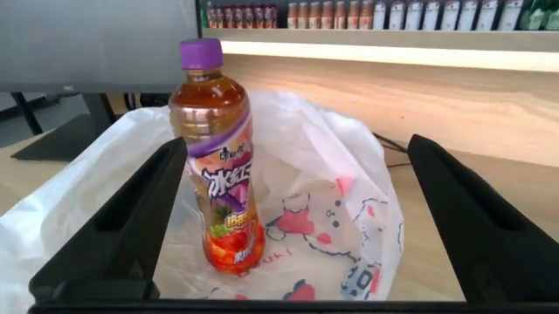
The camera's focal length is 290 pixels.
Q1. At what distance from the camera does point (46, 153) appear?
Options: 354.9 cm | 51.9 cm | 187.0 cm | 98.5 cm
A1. 51.9 cm

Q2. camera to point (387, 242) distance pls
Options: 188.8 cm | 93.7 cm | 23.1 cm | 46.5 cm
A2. 23.1 cm

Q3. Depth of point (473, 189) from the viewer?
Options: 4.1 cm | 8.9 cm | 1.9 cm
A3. 8.9 cm

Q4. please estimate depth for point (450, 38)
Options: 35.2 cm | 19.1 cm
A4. 35.2 cm

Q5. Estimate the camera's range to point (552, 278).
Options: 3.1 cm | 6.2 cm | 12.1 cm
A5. 6.2 cm

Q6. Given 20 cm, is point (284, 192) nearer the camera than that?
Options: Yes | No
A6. No

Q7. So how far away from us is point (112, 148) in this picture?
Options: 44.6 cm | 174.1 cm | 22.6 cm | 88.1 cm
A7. 22.6 cm

